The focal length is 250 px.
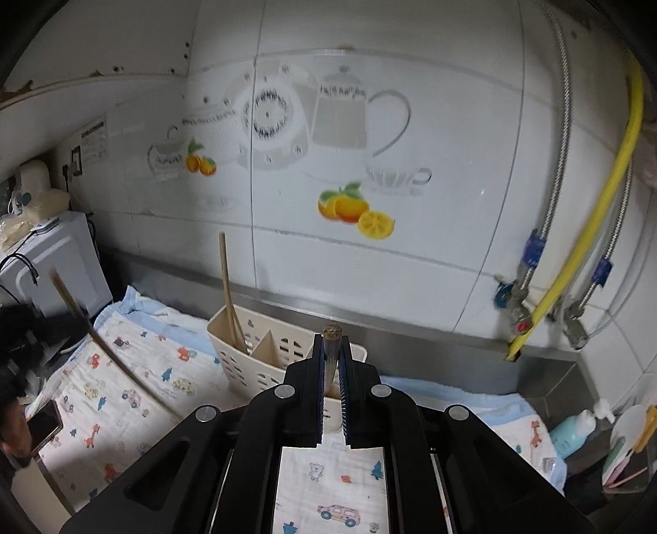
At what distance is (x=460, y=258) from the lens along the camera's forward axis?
0.984 ft

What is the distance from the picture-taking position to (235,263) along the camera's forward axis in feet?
1.330

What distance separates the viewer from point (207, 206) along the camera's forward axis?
35.9 centimetres

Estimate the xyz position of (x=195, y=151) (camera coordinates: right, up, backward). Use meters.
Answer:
(-0.203, 0.196, -0.313)

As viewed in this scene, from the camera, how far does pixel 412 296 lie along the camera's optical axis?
350 mm

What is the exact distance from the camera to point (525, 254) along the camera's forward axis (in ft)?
0.814

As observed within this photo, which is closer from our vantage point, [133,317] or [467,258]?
[467,258]

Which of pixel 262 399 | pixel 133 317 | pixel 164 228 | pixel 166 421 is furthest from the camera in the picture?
pixel 133 317

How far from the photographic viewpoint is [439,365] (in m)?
0.372

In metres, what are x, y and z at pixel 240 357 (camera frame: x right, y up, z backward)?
(-0.102, -0.092, -0.275)

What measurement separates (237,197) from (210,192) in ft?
0.168

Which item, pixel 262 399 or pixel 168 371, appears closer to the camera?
pixel 262 399

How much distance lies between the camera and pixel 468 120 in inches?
8.29

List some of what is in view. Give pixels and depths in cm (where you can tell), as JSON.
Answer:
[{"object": "printed cloth", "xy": [122, 394]}, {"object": "cream slotted utensil holder", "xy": [250, 362], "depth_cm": 27.0}]

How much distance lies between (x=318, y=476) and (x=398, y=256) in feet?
1.043

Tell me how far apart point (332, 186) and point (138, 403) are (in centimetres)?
46.1

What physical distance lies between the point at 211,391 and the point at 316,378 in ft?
1.180

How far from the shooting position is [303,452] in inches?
11.55
